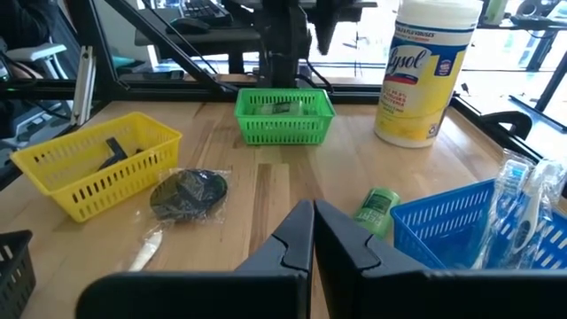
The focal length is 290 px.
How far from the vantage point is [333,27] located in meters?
0.398

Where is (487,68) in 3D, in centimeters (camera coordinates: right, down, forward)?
(224.7, -102.6, 322.3)

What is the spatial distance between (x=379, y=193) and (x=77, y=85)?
1.777ft

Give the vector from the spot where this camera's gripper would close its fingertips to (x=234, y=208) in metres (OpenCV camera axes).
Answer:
(-0.075, 0.040, 0.229)

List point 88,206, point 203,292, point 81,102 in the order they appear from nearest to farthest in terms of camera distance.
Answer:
point 203,292 < point 88,206 < point 81,102

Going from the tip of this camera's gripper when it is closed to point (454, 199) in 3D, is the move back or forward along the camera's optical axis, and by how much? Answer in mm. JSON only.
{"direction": "forward", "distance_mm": 182}

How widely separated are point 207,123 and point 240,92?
0.276ft

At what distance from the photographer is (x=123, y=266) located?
0.880 ft

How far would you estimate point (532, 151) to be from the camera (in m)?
0.440

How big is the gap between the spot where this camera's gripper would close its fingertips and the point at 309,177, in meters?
0.286

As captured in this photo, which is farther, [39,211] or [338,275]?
[39,211]

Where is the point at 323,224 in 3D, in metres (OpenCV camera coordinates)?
(0.010, 0.019, 0.084)

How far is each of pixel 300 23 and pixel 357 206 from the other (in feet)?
1.083

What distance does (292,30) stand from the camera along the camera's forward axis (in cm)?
49.9

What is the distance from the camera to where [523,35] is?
303.3 cm

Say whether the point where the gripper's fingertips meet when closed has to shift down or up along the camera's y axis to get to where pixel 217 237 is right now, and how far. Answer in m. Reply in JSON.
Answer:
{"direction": "down", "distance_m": 0.063}

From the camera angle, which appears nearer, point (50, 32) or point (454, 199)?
point (454, 199)

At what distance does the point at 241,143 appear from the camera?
18.22 inches

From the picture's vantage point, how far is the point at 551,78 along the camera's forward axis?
8.176 feet

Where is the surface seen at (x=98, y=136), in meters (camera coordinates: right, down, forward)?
(-0.254, -0.031, 0.380)

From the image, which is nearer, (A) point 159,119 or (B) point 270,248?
(B) point 270,248

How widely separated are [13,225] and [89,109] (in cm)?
27.8

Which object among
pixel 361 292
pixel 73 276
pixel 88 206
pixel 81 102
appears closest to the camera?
pixel 361 292

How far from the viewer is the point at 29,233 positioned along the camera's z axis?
0.760 feet

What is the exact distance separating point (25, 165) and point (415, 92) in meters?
0.499

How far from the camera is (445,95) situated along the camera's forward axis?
41.6 cm

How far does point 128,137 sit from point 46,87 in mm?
355
